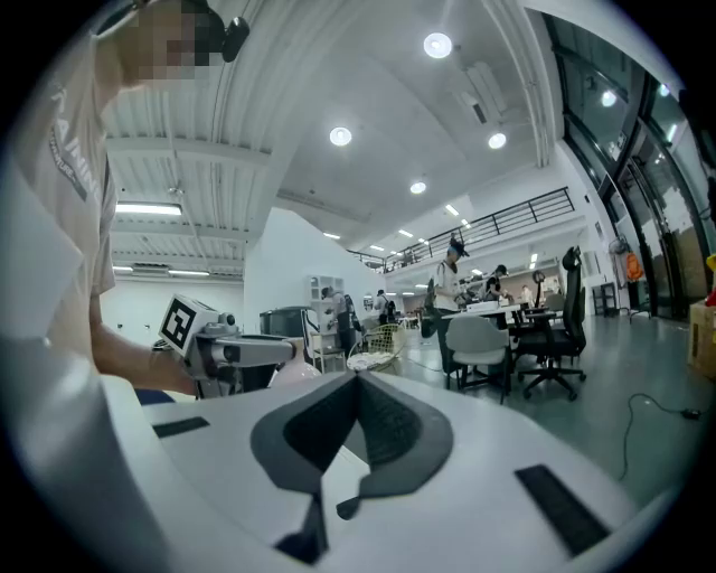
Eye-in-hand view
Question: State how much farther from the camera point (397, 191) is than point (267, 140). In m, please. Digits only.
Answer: 4.68

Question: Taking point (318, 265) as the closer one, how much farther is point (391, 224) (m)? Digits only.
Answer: 3.57

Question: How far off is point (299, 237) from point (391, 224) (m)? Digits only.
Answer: 5.10

